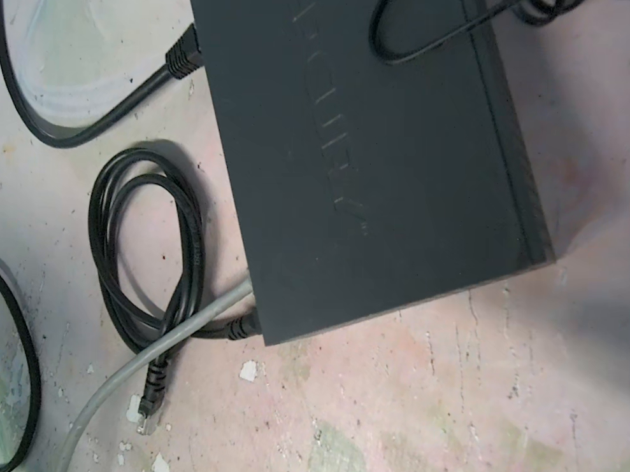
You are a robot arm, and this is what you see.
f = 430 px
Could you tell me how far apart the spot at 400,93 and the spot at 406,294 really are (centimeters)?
5.7
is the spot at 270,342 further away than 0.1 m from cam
yes
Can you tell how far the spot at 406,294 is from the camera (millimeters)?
129
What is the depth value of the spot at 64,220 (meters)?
0.308
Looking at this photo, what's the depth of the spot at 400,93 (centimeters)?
13.7
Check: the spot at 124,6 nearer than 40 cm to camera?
yes
